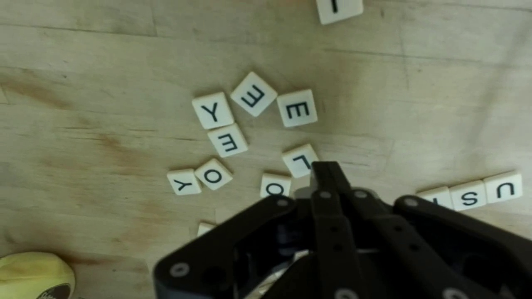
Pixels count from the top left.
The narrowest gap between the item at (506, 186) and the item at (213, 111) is 15 cm.
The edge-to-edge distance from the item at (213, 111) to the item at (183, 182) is 3 cm.
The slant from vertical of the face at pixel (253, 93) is 89°.
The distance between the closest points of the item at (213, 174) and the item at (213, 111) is 2 cm.
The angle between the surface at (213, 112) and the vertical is 88°.
